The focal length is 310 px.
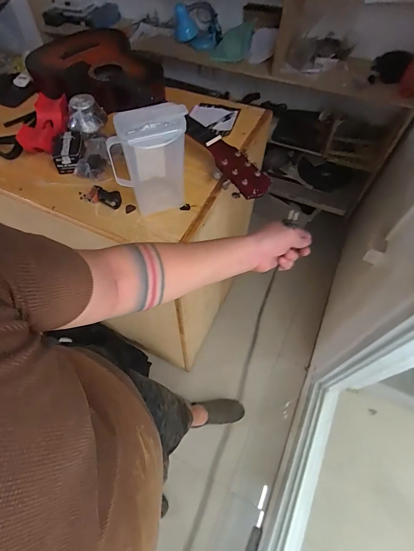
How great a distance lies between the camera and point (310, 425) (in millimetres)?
1318

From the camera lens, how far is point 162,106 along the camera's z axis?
0.586 m

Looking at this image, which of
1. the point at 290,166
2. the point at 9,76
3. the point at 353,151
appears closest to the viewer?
the point at 9,76

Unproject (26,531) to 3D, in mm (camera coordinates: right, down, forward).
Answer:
(-119, 168, 200)

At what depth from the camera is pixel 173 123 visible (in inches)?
22.31

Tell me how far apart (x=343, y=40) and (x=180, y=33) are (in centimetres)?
80.1

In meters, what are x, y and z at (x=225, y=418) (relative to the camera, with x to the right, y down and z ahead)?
(0.068, 0.589, 1.327)

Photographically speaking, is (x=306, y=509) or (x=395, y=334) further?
(x=306, y=509)

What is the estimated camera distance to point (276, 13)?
142.2 cm

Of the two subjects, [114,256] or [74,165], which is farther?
[74,165]

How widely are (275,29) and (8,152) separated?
131.2 centimetres

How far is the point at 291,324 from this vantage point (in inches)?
61.69

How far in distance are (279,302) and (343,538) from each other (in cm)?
96.3

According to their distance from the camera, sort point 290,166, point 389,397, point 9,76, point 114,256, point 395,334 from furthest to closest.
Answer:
point 290,166 → point 389,397 → point 9,76 → point 395,334 → point 114,256

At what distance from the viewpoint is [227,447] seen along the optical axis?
1418mm

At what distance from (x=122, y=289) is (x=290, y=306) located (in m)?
1.294

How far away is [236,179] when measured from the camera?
0.732 meters

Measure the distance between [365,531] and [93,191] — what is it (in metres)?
1.580

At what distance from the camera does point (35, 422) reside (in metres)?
0.211

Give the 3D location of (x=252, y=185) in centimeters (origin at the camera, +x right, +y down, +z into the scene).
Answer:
(10.0, -20.7, 72.7)

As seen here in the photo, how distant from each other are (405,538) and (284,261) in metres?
1.281

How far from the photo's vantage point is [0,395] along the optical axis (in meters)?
0.189

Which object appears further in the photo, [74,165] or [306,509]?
[306,509]
